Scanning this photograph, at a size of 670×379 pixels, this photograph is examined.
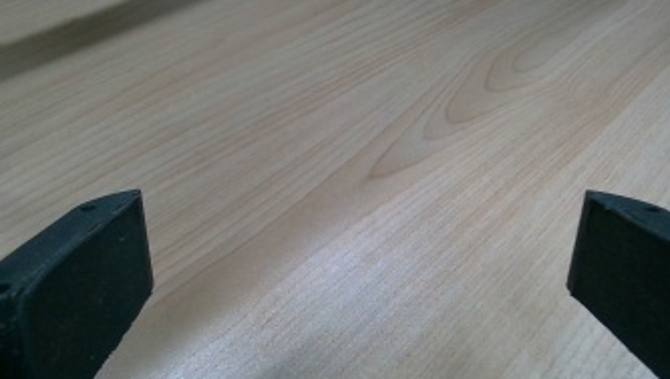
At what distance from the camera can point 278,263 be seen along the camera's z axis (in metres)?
0.139

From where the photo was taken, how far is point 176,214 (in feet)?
0.503

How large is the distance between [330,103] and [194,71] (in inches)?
2.95

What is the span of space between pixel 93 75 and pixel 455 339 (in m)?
0.207

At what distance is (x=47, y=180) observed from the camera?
167 millimetres

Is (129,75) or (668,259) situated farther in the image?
(129,75)

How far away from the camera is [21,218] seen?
0.154 meters

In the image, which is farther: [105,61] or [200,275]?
[105,61]

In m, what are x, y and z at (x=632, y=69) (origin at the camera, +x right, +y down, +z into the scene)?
(0.136, -0.055, 0.204)

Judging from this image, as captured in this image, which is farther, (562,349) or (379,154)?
(379,154)

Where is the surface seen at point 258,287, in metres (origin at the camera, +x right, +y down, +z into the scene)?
(-0.024, 0.030, 0.134)

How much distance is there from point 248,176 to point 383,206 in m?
0.052

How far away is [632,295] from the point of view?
0.262 ft

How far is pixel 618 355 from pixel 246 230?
0.113 m

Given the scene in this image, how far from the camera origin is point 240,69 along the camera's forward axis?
0.704 feet

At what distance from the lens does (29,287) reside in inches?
2.21

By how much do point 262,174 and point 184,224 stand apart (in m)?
0.035

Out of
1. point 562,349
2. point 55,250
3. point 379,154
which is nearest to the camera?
point 55,250

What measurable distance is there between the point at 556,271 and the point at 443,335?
0.042m

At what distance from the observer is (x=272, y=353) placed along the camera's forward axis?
0.394 feet

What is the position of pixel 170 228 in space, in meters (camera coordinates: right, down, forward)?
(-0.058, 0.014, 0.149)

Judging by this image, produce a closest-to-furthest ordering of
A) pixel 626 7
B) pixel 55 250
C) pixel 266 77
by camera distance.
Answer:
1. pixel 55 250
2. pixel 266 77
3. pixel 626 7

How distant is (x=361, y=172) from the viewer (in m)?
0.165
